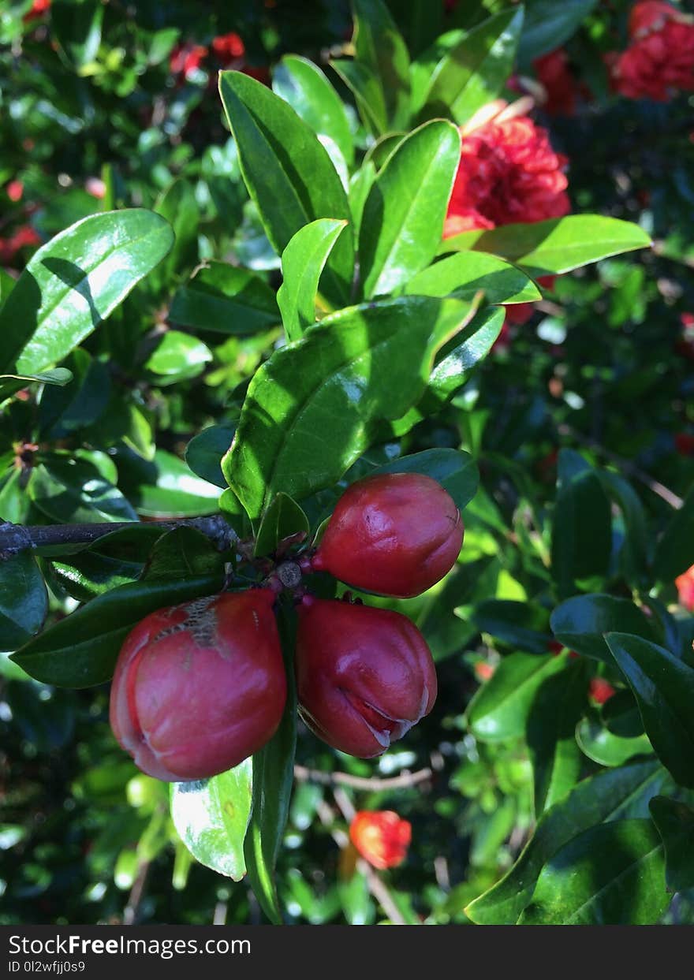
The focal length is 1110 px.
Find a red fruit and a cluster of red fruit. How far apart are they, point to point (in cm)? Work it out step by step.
Red fruit: at (199, 685), depth: about 14.7 cm
Cluster of red fruit: at (340, 647), depth: about 16.1 cm
Gap in the image plane: about 1.9 cm
Depth gap = 16.1 - 14.7 = 1.4 cm
Distance = sqrt(gap in the image plane^2 + depth gap^2) = sqrt(1.9^2 + 1.4^2) = 2.4 cm
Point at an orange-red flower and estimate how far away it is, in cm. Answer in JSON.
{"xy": [505, 174], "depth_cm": 23.8}
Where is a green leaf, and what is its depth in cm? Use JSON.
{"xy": [274, 788], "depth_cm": 16.5}
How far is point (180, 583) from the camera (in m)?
0.168
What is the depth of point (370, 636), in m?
0.161
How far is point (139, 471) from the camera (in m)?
0.249
